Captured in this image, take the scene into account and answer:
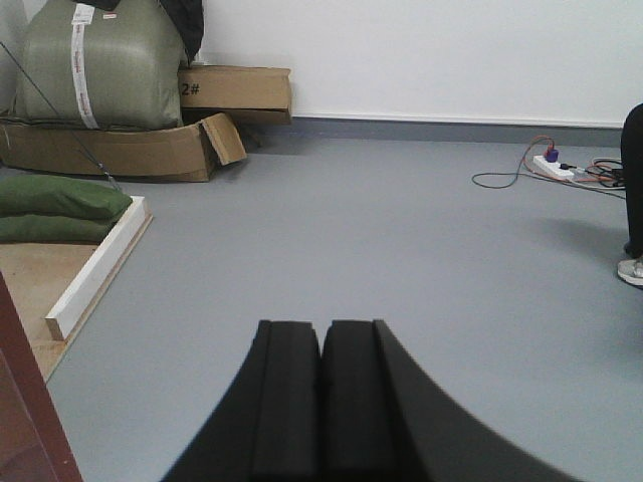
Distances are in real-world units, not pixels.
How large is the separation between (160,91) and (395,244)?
1.11 m

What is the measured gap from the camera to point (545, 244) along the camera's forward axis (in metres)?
1.79

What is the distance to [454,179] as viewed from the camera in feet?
7.36

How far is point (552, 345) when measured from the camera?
53.91 inches

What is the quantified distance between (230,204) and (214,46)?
89.7 cm

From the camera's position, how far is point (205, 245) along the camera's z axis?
5.762ft

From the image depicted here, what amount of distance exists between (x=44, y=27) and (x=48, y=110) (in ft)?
1.09

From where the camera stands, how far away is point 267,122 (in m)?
2.35

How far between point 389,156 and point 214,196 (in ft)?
2.93

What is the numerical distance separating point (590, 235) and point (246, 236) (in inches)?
49.87

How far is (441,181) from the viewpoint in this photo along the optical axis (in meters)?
2.22

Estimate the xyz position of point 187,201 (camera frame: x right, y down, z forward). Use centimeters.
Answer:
(-54.6, -9.2, 202.9)

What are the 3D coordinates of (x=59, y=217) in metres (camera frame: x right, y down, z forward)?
(-0.881, -0.021, 1.686)

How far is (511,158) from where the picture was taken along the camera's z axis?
244.3 cm

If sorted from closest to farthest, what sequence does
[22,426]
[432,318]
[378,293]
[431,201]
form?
[22,426], [432,318], [378,293], [431,201]

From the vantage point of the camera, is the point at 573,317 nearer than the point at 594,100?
Yes

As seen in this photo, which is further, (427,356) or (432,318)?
(432,318)

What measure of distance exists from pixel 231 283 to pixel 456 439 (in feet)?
5.03

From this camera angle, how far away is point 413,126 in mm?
2575

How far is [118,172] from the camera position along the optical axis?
2132mm

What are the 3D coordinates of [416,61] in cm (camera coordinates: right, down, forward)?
(45.6, -78.0, 239.7)

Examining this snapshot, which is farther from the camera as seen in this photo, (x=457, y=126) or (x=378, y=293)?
(x=457, y=126)

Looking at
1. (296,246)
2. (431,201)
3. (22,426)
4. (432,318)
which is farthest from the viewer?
(431,201)
